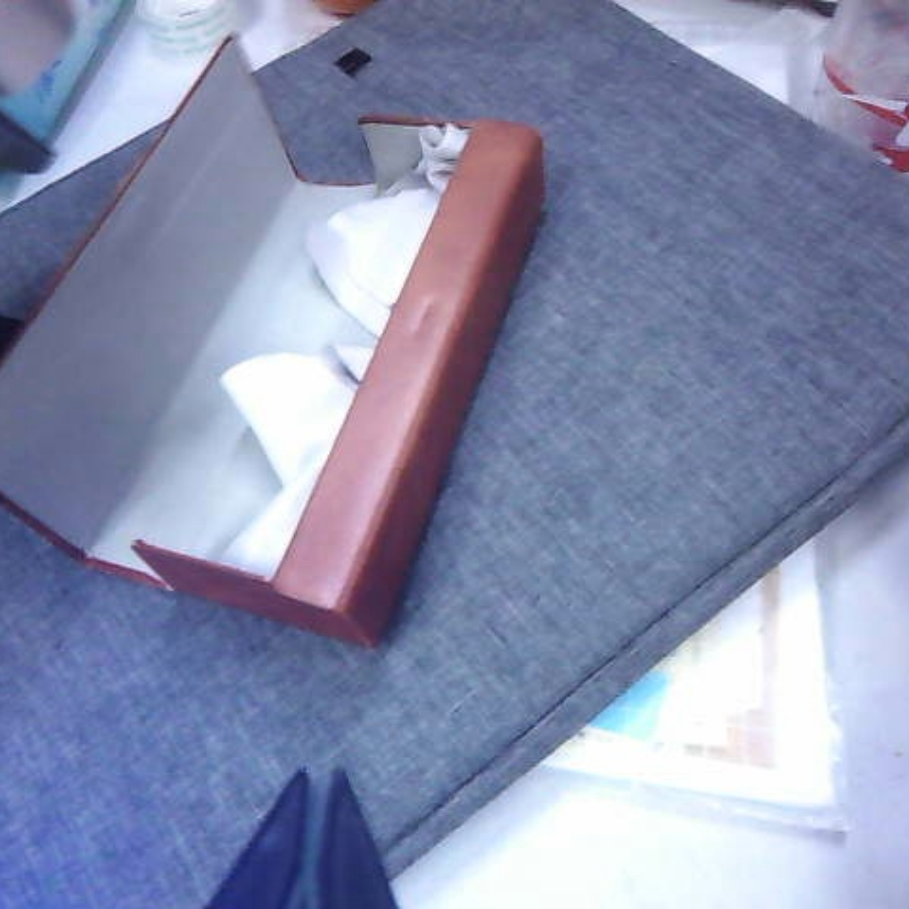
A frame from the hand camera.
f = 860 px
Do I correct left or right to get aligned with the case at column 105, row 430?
left
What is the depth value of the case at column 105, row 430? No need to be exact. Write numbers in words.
twenty-five centimetres
